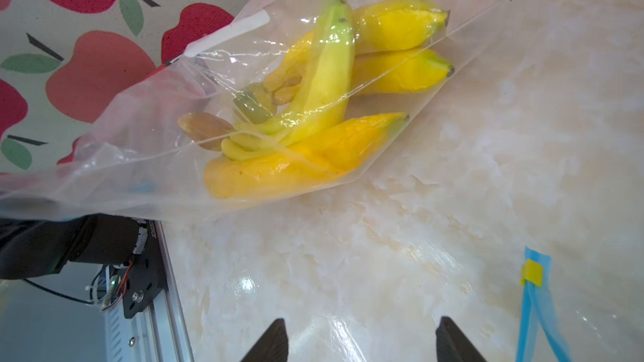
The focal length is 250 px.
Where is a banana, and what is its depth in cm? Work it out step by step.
Pixel: (315, 161)
Opposite edges: (303, 140), (316, 186)
Size in the image = sqrt((316 - 303)**2 + (186 - 140)**2) = 48 px
Actual size ~ 3.4 cm
Depth = focal length * actual size / size in the image = 250 * 3.4 / 48 = 17.7 cm
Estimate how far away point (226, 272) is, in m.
0.297
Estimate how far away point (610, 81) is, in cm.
19.5
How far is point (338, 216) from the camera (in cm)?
25.7
